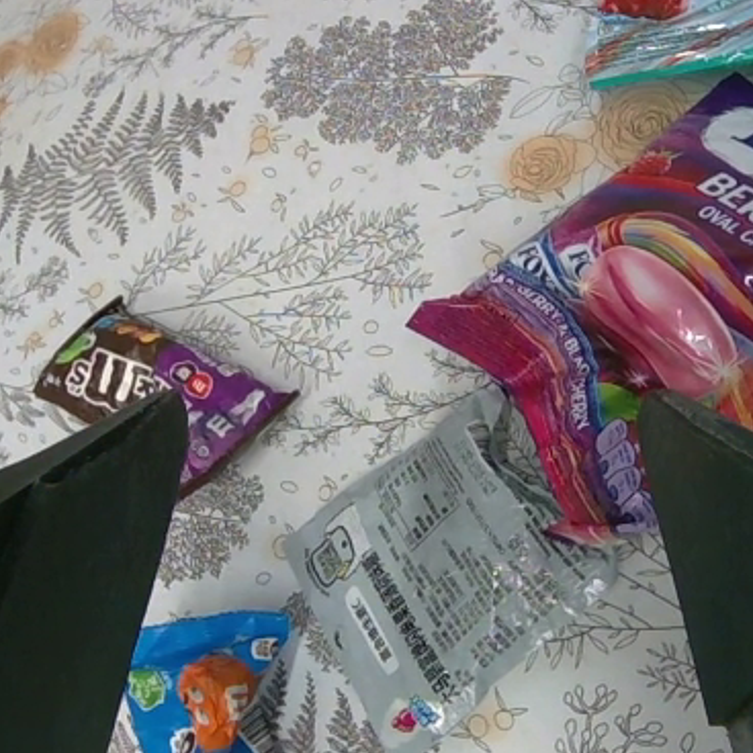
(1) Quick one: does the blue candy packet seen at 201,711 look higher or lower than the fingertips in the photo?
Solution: lower
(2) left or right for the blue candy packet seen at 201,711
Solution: left
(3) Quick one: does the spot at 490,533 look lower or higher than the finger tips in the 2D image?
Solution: lower
